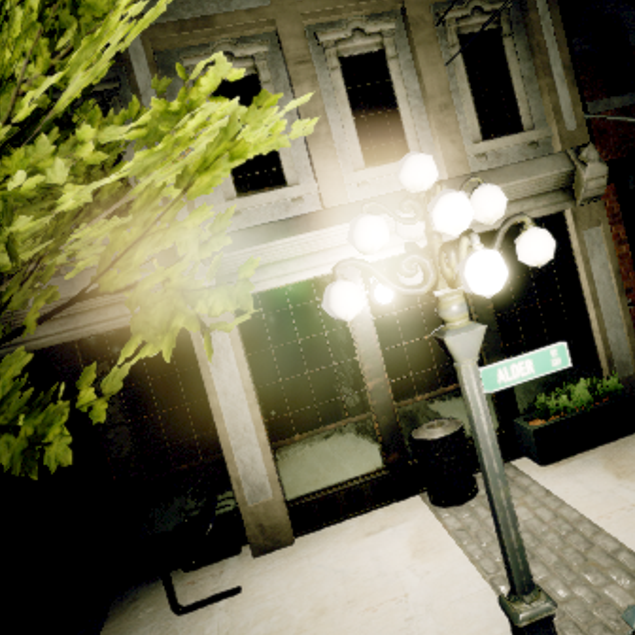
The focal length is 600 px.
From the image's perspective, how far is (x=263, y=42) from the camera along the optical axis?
22.9ft

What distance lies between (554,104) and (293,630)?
6.68 meters

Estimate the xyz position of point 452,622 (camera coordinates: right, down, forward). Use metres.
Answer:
(1.16, 2.53, 5.18)

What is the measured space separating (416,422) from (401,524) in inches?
49.2

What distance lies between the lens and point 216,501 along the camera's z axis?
24.2ft

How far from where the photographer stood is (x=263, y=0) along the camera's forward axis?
696cm

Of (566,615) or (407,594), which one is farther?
(407,594)

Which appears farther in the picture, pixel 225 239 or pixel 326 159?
pixel 326 159

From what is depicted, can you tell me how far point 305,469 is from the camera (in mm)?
7603

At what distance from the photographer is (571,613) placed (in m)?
4.81

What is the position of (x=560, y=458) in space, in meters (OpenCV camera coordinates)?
(3.02, 1.71, 7.34)

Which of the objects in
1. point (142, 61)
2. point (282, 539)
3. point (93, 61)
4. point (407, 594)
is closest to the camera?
point (93, 61)

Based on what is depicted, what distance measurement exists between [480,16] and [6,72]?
673 cm

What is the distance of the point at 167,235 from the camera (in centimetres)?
266

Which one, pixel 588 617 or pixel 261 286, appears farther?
pixel 261 286

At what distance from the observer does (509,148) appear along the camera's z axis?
7.58m

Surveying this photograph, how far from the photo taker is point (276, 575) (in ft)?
22.5

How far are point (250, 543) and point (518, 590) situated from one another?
4.26 metres

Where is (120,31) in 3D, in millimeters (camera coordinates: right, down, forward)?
(-978, -1450, 3054)

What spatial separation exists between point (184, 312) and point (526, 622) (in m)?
2.87

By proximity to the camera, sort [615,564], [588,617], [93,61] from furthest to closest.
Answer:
[615,564] > [588,617] > [93,61]

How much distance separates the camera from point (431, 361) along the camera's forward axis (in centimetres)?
766

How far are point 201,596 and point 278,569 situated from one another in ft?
2.79
